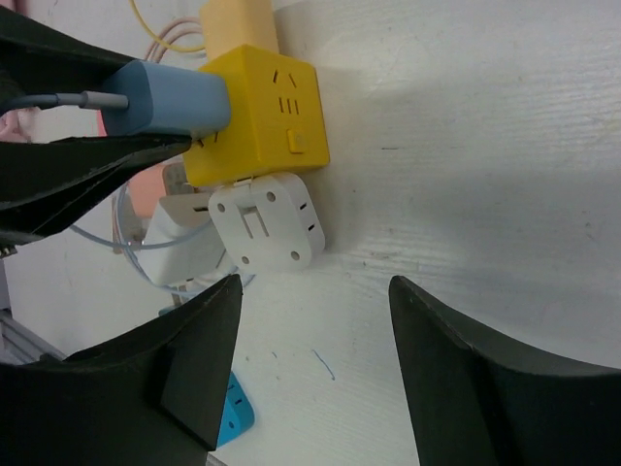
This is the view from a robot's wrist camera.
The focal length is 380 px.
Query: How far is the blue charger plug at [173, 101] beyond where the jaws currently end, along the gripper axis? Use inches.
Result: 2.5 in
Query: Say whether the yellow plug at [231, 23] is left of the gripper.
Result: yes
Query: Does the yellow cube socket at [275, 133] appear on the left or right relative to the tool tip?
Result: left
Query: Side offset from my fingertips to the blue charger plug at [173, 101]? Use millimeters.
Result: 59 mm left
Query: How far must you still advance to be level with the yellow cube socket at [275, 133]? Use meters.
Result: 0.080 m
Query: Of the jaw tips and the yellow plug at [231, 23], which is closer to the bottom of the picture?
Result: the jaw tips
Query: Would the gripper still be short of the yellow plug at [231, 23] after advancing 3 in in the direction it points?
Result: yes
